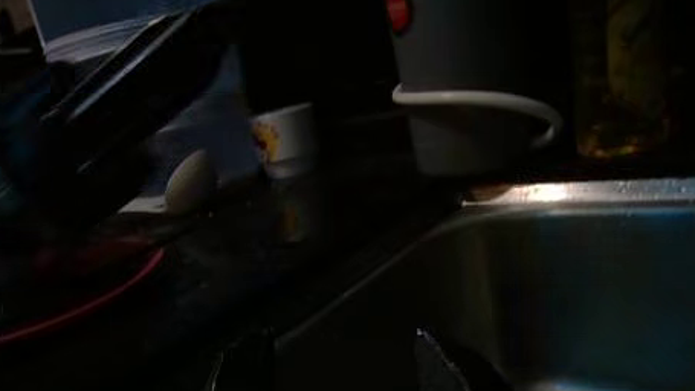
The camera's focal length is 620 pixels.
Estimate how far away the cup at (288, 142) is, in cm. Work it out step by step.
Physical size ≈ 7.4 cm
Edges: (259, 148), (317, 137)
Size in pixels = √((317 − 259)² + (148 − 137)²) = 59 px
Depth = focal length × physical size / size in pixels = 620 × 7.4 / 59 = 77.8 cm
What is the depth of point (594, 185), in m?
0.473
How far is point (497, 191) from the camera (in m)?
0.517
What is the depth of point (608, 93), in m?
0.477
